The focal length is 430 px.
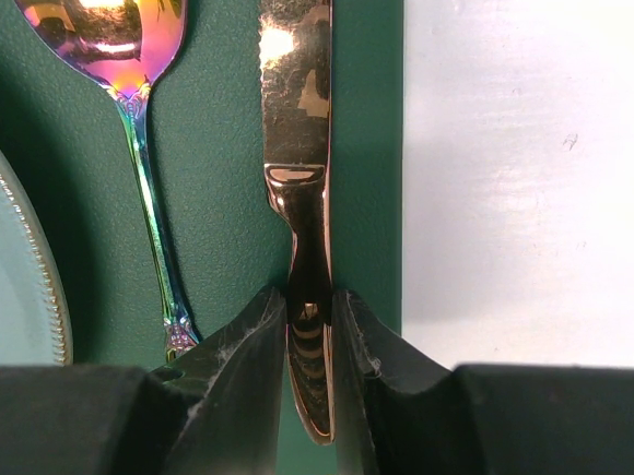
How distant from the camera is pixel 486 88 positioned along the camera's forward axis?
0.419 feet

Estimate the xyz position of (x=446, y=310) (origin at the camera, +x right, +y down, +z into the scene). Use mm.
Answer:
(48, 27, 158)

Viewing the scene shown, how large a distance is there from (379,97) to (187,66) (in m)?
0.06

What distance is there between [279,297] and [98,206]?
0.07m

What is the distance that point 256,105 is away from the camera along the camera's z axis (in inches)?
4.93

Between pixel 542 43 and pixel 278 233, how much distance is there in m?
0.10

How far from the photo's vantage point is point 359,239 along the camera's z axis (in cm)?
14.4

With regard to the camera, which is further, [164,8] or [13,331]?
[13,331]

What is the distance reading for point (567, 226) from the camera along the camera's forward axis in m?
0.15

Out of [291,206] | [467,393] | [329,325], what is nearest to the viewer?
[467,393]

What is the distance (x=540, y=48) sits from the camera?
0.12 meters

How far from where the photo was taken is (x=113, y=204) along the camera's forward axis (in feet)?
0.45

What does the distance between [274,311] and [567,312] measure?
0.12 m

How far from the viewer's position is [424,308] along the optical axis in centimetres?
15.7

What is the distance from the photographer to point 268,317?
10.8cm

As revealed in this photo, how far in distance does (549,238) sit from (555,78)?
5.3cm

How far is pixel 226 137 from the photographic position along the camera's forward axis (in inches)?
5.07

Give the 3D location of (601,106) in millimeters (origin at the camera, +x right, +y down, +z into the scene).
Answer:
(87, -40, 131)

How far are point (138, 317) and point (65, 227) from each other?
0.04 m

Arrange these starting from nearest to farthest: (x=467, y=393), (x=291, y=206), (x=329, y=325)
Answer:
(x=467, y=393), (x=329, y=325), (x=291, y=206)

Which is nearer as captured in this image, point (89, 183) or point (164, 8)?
point (164, 8)

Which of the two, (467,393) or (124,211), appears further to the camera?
(124,211)

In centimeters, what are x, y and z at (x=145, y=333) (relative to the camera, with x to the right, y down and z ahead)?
(-6.3, 3.5, 15.6)
